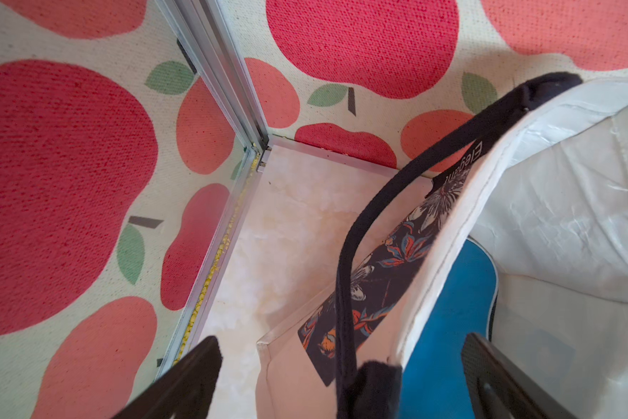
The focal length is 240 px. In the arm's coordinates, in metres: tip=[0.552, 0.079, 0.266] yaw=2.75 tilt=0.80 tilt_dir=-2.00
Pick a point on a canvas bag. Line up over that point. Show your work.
Canvas bag: pixel (593, 101)
Going straight down, the gripper lands at: (332, 311)
Error right in the picture ≈ 0.162 m
Error up in the picture ≈ 0.126 m
Picture right, in the arm's axes = (cos(yaw), sin(yaw)) = (cos(2.75), sin(2.75)) = (-0.924, 0.382)
Picture up, in the arm's axes = (-sin(yaw), cos(yaw)) = (-0.382, -0.924)
Move = error right × picture right + error up × picture up = 0.162 × (-0.924, 0.382) + 0.126 × (-0.382, -0.924) = (-0.198, -0.055) m
Target = tip + move = (0.552, 0.079) + (-0.198, -0.055) = (0.354, 0.024) m
Distance to move = √((-0.198)² + (-0.055)²) = 0.205 m
Lined up before moving (within 0.02 m)? 0.205 ≥ 0.02, so no
